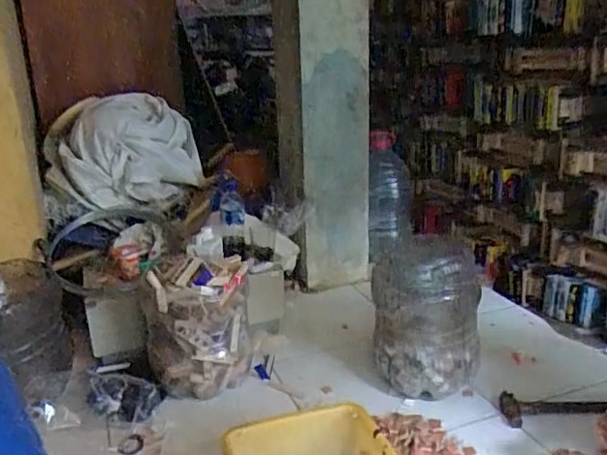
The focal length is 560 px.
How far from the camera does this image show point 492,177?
83.97 inches

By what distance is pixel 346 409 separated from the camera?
1.044 metres

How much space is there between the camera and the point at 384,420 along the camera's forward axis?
114.7 centimetres

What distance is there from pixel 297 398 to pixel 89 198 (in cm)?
78.3

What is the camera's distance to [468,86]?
219.8cm

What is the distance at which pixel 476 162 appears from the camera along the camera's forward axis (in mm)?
2196

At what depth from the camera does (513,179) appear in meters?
2.037

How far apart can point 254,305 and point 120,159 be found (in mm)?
546

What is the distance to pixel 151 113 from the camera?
5.289ft

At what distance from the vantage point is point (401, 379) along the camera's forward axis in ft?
4.006

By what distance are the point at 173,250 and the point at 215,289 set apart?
0.903ft

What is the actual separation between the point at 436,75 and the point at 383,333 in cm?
152.9

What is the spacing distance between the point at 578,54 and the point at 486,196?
2.072ft

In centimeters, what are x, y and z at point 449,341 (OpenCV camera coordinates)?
(30.7, 24.0, 118.3)

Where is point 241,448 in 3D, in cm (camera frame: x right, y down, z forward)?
(-11.1, 40.1, 101.8)

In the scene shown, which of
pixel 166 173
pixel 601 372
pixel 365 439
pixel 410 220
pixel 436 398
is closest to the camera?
pixel 365 439

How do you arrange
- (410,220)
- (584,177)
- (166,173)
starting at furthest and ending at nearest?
(410,220)
(584,177)
(166,173)

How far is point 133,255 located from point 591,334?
1.413m

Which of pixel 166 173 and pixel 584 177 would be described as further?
pixel 584 177

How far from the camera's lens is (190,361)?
1.224 m

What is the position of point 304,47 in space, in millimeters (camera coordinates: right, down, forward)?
(4, -473, 1480)

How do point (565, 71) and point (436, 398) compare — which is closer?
point (436, 398)

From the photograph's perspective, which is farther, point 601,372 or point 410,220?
point 410,220
